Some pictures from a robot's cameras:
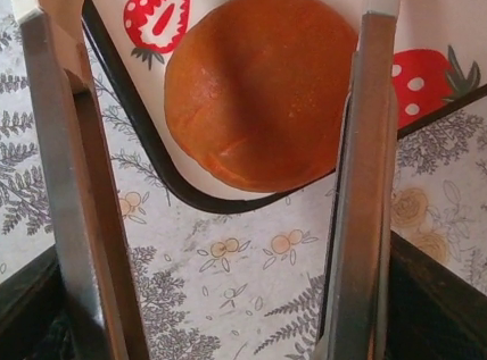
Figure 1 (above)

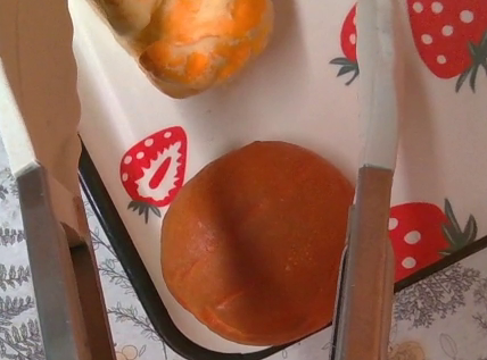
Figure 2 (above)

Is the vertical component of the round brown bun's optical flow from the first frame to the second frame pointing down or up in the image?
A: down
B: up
A
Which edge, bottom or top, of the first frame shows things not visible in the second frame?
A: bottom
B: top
A
